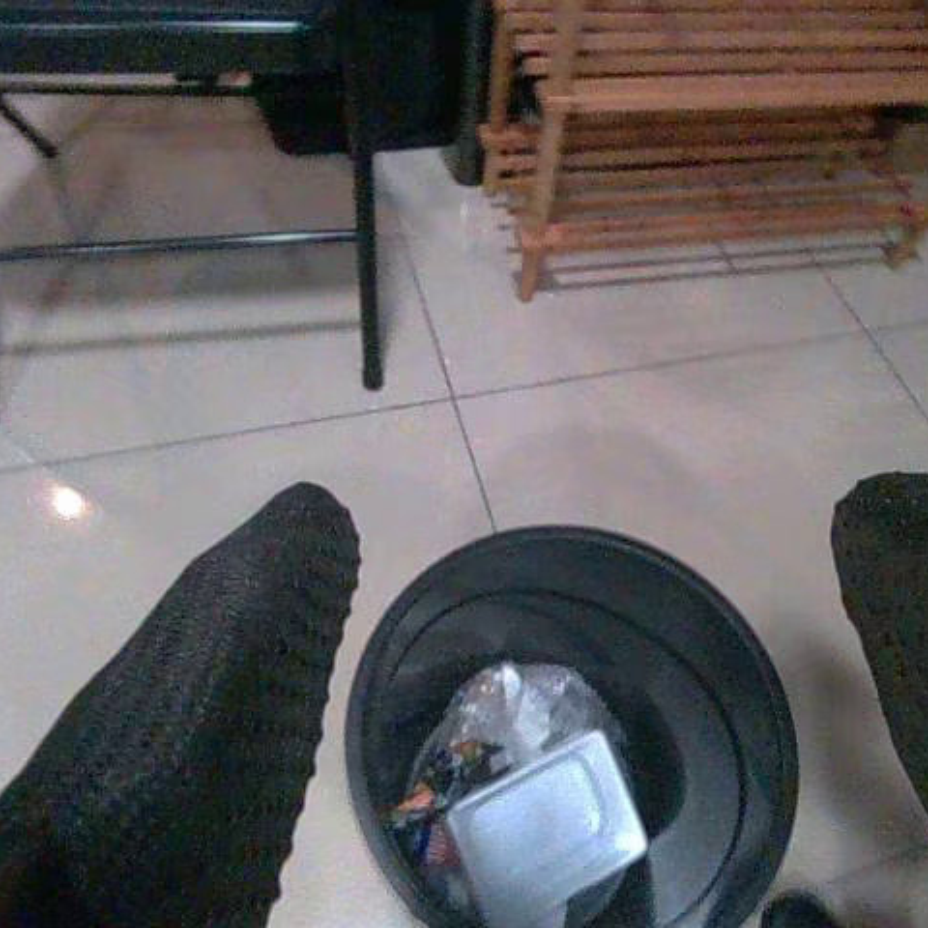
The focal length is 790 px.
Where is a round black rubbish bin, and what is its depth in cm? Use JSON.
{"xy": [588, 600], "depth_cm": 55.5}
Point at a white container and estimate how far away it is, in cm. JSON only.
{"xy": [550, 830], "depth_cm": 59.7}
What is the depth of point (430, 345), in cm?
88.8
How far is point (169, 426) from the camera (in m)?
0.79
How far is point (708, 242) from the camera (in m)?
1.03
